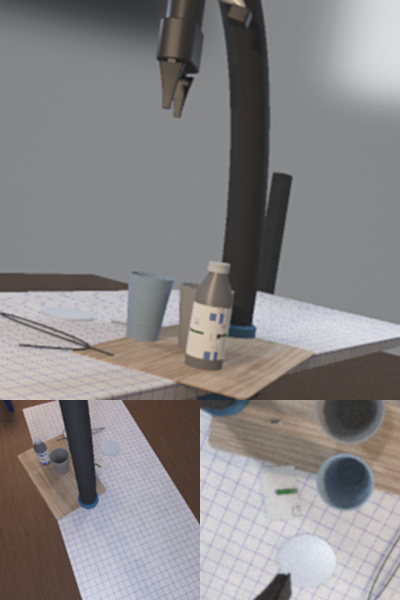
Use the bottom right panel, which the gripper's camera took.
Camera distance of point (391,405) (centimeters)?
approx. 47.0 centimeters

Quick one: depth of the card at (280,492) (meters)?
approx. 0.540 meters

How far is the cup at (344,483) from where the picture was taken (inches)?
approx. 20.0 inches

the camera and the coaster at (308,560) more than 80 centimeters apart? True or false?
false

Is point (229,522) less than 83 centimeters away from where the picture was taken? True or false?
true

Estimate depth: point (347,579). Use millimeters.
approx. 553 millimeters

